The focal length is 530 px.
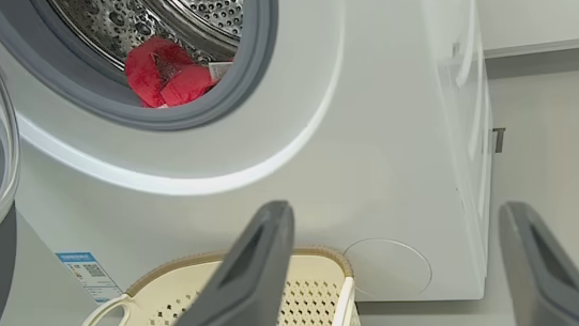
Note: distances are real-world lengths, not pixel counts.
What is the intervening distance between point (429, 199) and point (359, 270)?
4.93 inches

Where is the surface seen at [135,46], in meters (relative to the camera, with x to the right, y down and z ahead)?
(-0.164, -0.125, 0.603)

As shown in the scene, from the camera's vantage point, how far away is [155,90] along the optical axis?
542 mm

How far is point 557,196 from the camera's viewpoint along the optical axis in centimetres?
63.8

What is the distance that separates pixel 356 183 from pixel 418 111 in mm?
97

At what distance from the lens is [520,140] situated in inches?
29.91

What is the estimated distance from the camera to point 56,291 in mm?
843

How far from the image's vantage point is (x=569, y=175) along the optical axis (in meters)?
0.660

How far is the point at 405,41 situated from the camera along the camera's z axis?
384mm

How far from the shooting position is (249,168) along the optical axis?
0.523 metres

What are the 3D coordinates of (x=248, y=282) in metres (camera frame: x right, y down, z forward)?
(-0.006, 0.019, 0.083)

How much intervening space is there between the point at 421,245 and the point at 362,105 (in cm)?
16.3

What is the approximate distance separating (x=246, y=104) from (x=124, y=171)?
0.176m

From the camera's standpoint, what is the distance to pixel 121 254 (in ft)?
2.147

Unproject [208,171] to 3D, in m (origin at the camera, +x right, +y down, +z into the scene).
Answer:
(-0.079, 0.009, 0.546)

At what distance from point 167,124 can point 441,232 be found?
0.280 metres

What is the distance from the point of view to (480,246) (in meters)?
0.510
